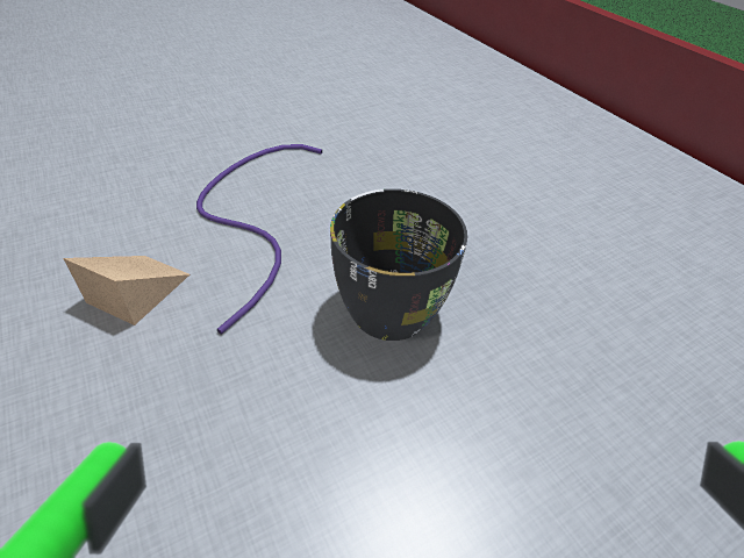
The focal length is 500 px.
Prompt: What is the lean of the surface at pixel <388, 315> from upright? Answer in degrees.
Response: Around 10°

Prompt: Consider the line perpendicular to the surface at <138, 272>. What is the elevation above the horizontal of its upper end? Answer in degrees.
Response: Around 53°

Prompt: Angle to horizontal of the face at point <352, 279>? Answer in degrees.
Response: Around 87°

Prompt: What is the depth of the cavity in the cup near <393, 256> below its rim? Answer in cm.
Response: Around 7.8 centimetres

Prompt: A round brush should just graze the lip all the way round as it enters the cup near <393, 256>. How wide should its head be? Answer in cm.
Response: Around 9.0 centimetres

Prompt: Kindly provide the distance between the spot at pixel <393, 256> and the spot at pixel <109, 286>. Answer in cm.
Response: Around 21.4 centimetres

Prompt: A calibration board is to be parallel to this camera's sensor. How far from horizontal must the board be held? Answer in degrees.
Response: Around 46°

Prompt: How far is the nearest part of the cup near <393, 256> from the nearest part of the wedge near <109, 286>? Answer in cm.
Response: Around 13.4 centimetres

